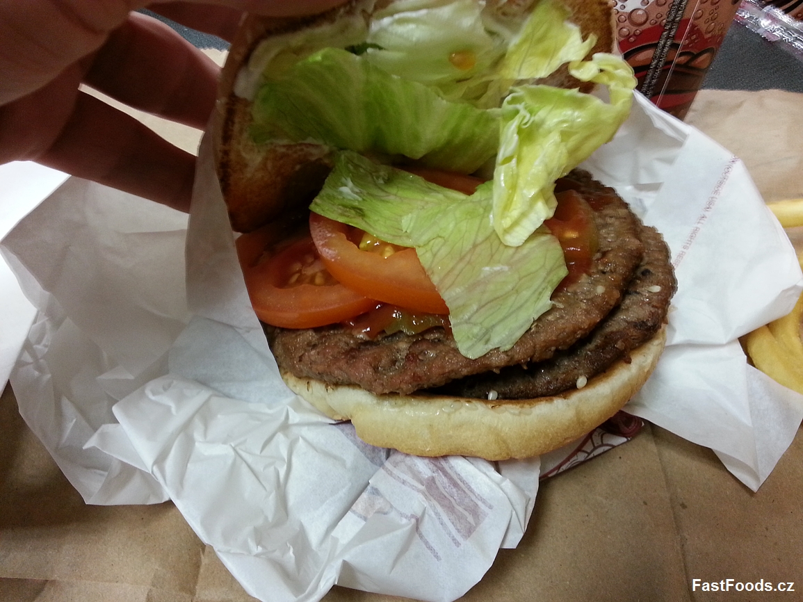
Q1. Point (492, 384) — depth?
1. 18 centimetres
2. 29 centimetres
A1. 1

Q2. The grilled beef patty located at (532, 347) — depth?
1. 4 centimetres
2. 17 centimetres
3. 8 centimetres
A2. 2

Q3. The crisp lettuce piece located at (450, 248) — depth?
1. 78 centimetres
2. 37 centimetres
3. 163 centimetres
4. 18 centimetres
A3. 4

Q4. The red tomato slice located at (375, 266) — depth?
1. 5 centimetres
2. 12 centimetres
3. 18 centimetres
4. 8 centimetres
A4. 3

